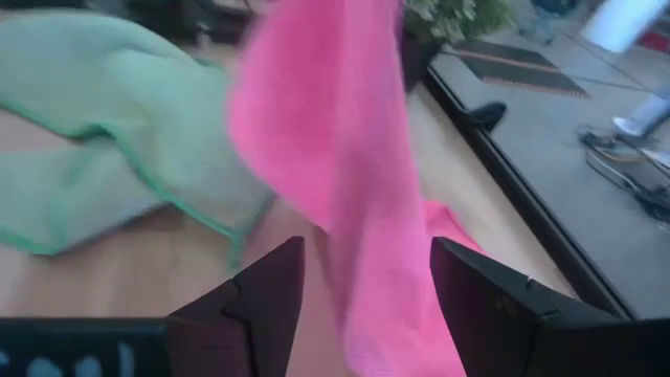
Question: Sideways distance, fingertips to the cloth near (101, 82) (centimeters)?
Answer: 20.4 left

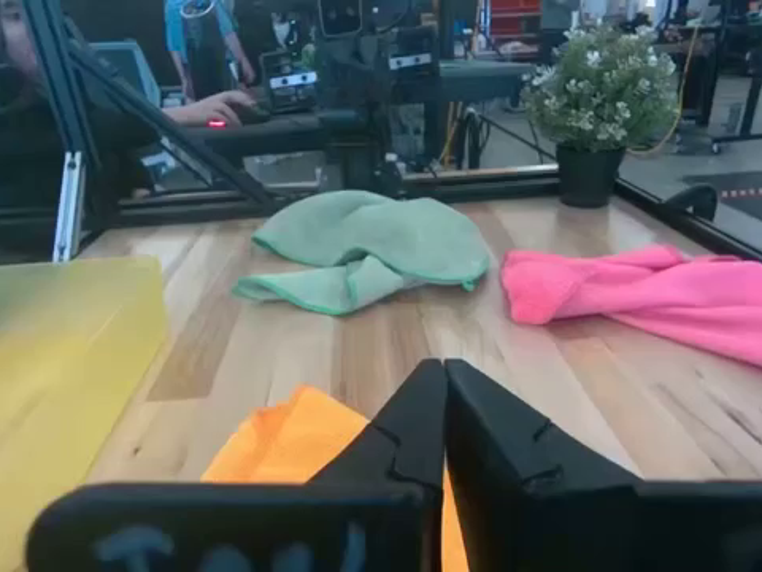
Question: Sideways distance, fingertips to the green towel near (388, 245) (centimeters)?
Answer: 1.8 left

